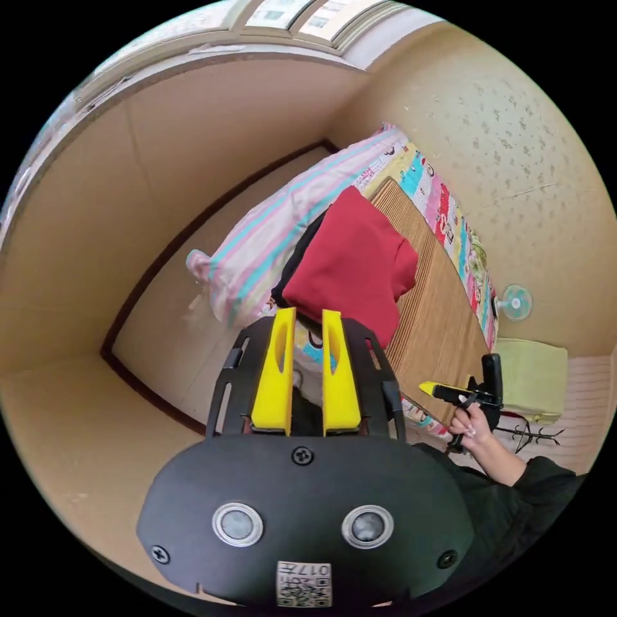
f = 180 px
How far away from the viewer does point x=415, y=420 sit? 66.6 cm
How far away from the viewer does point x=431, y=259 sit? 74.2 cm
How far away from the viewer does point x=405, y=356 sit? 60.4 cm
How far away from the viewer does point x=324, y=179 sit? 54.3 cm
